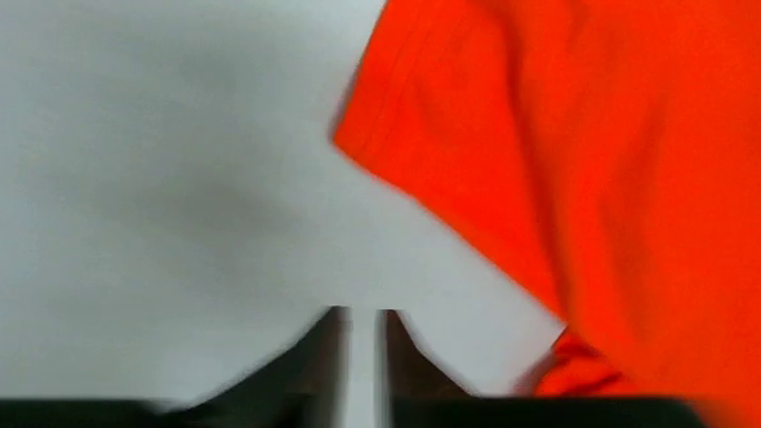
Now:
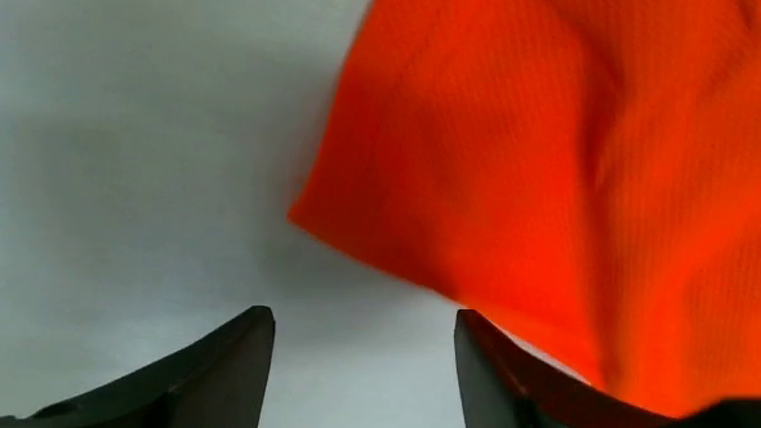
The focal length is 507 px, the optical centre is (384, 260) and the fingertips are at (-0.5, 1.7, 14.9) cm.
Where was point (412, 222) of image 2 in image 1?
[409, 154]
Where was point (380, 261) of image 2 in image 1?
[389, 175]
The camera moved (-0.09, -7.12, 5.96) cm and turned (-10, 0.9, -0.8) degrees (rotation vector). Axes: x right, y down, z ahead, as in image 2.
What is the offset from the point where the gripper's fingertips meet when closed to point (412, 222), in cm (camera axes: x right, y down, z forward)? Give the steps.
Match in image 1: (409, 154)
Lens distortion: small
Corrected for the turn = (409, 154) rotated by (10, -0.9, 0.8) degrees = (404, 58)
Disparity in y = 58 - 222 = -164 px
Pixels from centre = 58 - 260 = -202 px
Depth = (focal length * move down - pixels from centre * move ahead) / disparity = (507 * (-7.12) - (-202) * 5.96) / (-164) = (-3609.84 - (-1203.92)) / (-164) = -2405.92 / (-164) = 14.7 cm
Right of the camera = (x - centre x) * depth / focal length = (412 - 384) * 14.7 / 507 = 0.8 cm
Down from the camera = (y - centre y) * depth / focal length = (222 - 260) * 14.7 / 507 = -1.1 cm
Offset = (right, down, depth) - fingertips = (0.8, -1.1, 14.7) - (-0.5, 1.7, 14.9) = (1.3, -2.8, -0.2) cm
If I closed now, would that point be between the fingertips? no
